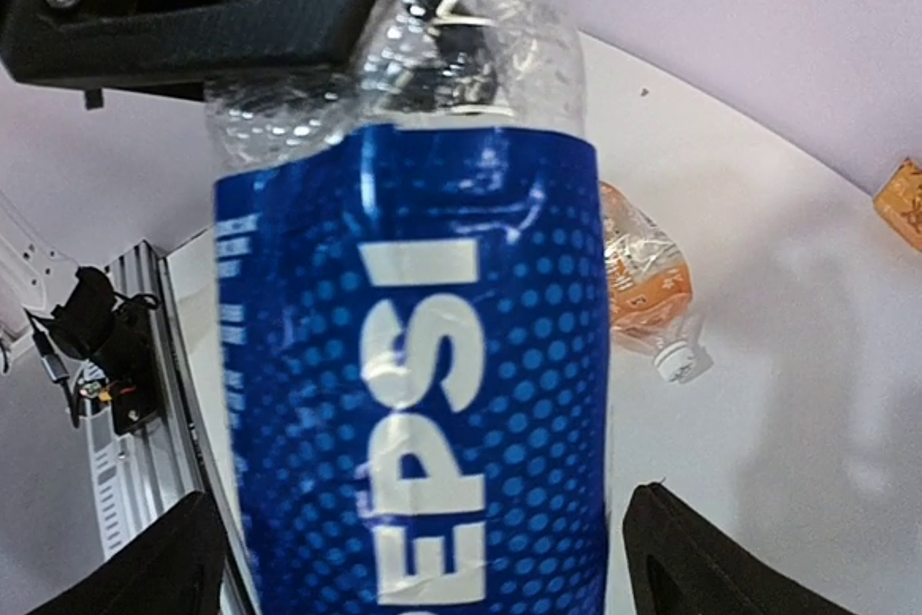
What's the left-right separation from the fingertips to the orange bottle?
183 millimeters to the right.
Determine the axial distance between the fingertips and the orange bottle.
Approx. 301 millimeters.
